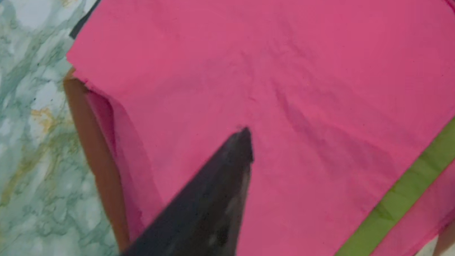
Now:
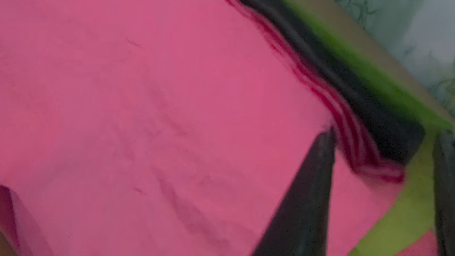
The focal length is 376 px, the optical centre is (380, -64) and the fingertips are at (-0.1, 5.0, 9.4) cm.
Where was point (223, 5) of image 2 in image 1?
out of view
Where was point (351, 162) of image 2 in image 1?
out of view
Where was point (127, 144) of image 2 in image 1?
[249, 64]
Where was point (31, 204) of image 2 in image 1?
[137, 118]
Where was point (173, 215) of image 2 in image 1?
[283, 117]
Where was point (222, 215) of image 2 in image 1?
[324, 119]
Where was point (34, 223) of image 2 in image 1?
[136, 135]
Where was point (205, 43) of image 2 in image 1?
out of view
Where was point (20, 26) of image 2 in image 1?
out of view
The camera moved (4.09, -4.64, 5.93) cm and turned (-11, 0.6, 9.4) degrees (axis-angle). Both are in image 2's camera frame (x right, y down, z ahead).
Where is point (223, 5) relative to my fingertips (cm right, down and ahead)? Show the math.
Match in image 1: out of view, so can't triangulate
Estimated depth ≈ 10.6 cm
Right of the camera ≈ -4.5 cm
Down from the camera ≈ 1.8 cm
Offset = (right, down, depth) - fingertips = (-4.5, 1.8, 10.6) - (-0.1, 5.0, 9.4) = (-4.4, -3.2, 1.2) cm
If I closed now, would that point be between the fingertips? no
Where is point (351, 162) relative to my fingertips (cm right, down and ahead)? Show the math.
Match in image 1: out of view, so can't triangulate
Estimated depth ≈ 9.1 cm
Right of the camera ≈ -0.7 cm
Down from the camera ≈ 5.1 cm
Offset = (right, down, depth) - fingertips = (-0.7, 5.1, 9.1) - (-0.1, 5.0, 9.4) = (-0.6, 0.1, -0.3) cm
If I closed now, would that point be between the fingertips? yes
